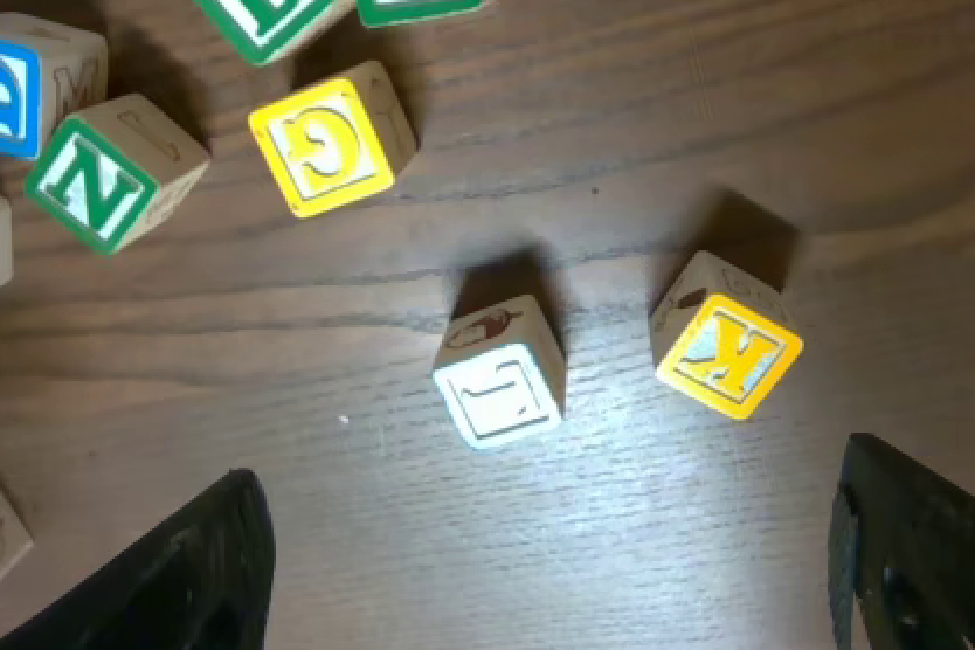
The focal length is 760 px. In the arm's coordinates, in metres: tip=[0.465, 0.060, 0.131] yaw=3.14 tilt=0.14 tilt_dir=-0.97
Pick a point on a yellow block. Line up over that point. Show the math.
Yellow block: pixel (733, 356)
Spot straight below the gripper: (570, 211)
Gap right in the picture: about 0.045 m
Gap up in the picture: about -0.032 m
Picture right, in the arm's axes = (cos(yaw), sin(yaw)) = (cos(3.14), sin(3.14)) = (-1.000, 0.002)
Picture up, in the arm's axes = (-sin(yaw), cos(yaw)) = (-0.002, -1.000)
Move = gap right * picture right + gap up * picture up = 0.045 * (-1.000, 0.002) + (-0.032) * (-0.002, -1.000) = (-0.045, 0.032) m
New position = tip + move = (0.465, 0.060) + (-0.045, 0.032) = (0.420, 0.092) m
Length of the move = sqrt((-0.045)^2 + 0.032^2) = 0.055 m
Lined up before moving (within 0.02 m)? 0.055 >= 0.02, so no
